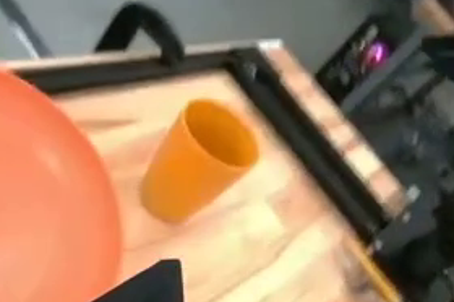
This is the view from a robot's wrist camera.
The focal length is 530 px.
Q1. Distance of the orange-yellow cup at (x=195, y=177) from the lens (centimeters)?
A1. approx. 44 centimeters

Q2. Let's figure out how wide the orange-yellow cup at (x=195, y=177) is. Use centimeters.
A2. approx. 7 centimeters

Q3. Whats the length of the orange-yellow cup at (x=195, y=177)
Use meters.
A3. approx. 0.12 meters

